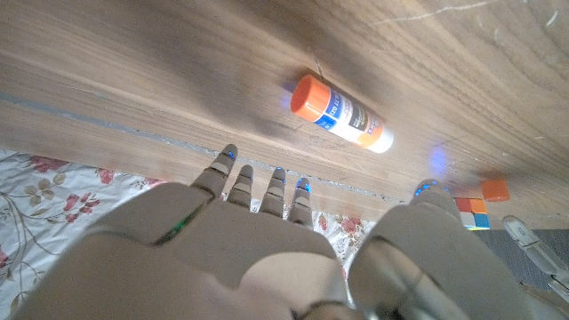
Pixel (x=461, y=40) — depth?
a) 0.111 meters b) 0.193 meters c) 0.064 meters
a)
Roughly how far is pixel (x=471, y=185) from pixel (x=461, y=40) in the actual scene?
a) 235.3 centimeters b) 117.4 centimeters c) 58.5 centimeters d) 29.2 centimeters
d)
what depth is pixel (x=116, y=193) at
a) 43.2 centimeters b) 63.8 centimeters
a)
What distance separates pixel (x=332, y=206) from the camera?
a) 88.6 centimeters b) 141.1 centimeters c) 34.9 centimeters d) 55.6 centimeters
d)
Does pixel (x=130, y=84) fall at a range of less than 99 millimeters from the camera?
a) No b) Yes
a)
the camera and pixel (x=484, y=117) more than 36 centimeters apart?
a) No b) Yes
a)
